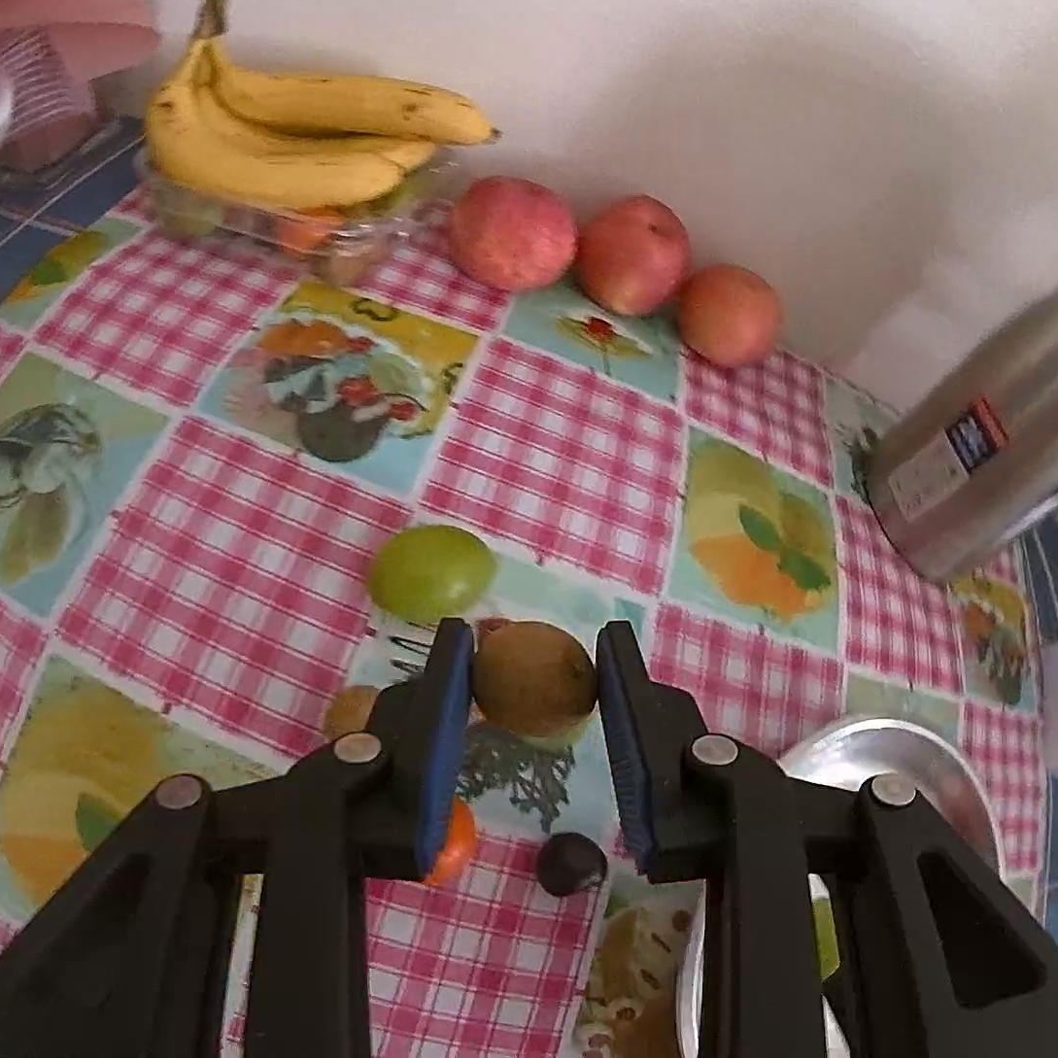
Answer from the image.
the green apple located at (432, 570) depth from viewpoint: 8.8 inches.
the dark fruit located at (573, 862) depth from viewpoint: 7.4 inches.
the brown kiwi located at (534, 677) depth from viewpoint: 4.5 inches.
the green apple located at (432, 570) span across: 1.8 inches.
